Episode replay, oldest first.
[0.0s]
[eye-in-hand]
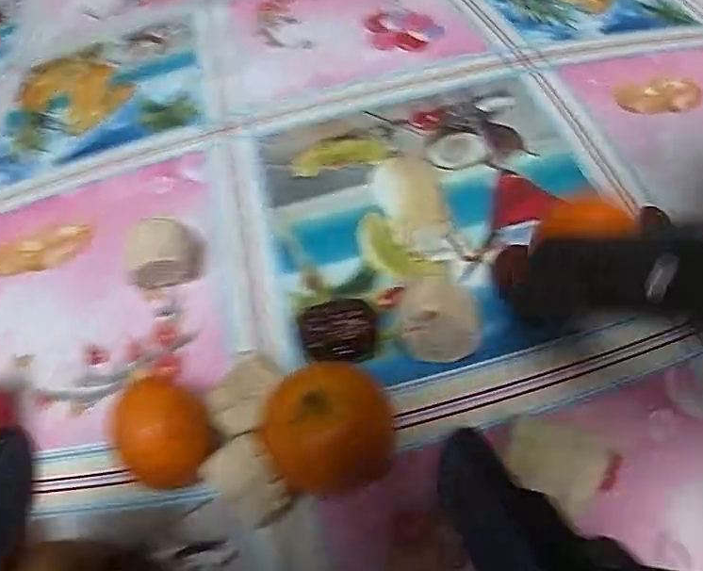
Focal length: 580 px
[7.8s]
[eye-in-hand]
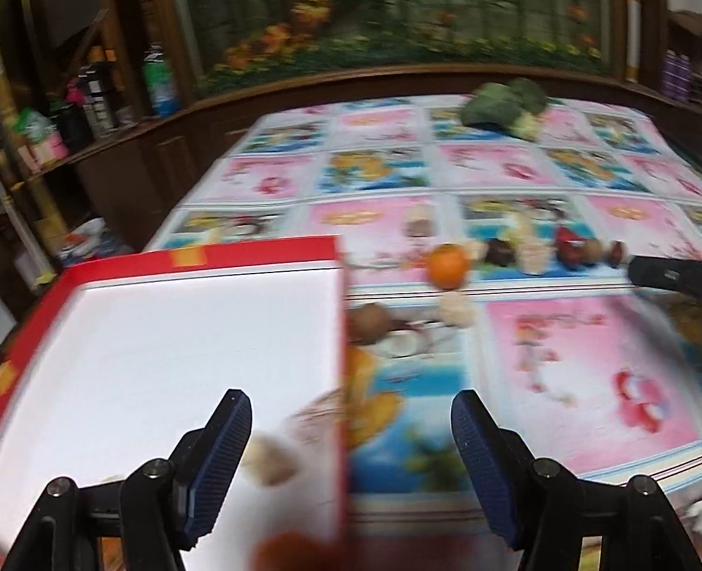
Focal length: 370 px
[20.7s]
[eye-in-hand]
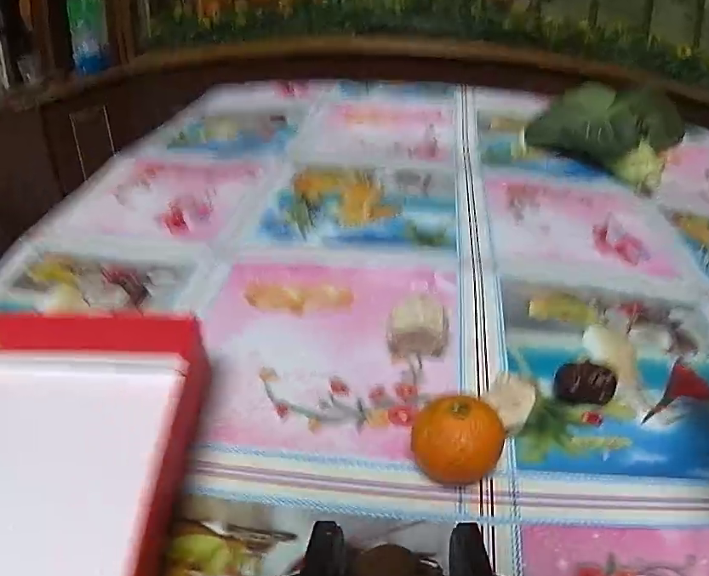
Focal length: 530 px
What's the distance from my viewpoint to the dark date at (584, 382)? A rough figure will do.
Approx. 19cm
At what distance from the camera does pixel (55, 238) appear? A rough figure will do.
Approx. 32cm
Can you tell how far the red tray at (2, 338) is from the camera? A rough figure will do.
Approx. 21cm
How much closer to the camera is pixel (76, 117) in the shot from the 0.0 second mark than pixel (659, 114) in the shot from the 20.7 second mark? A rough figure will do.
13cm
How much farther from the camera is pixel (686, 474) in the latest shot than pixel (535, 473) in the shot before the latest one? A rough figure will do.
10cm
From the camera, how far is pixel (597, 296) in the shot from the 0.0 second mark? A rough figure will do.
Approx. 12cm
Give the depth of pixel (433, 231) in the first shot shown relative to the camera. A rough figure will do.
Approx. 20cm
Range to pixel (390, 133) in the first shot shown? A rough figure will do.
Approx. 24cm
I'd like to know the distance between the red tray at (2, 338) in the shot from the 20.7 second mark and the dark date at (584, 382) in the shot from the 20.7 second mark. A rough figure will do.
Approx. 26cm
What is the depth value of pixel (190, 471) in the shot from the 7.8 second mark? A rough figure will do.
Approx. 7cm
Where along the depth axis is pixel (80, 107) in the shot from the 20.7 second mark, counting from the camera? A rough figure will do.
Approx. 124cm
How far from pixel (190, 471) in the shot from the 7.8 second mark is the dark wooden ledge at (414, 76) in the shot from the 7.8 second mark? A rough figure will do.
Approx. 136cm
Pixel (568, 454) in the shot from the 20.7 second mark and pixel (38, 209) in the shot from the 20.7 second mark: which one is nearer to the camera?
Pixel (568, 454) in the shot from the 20.7 second mark
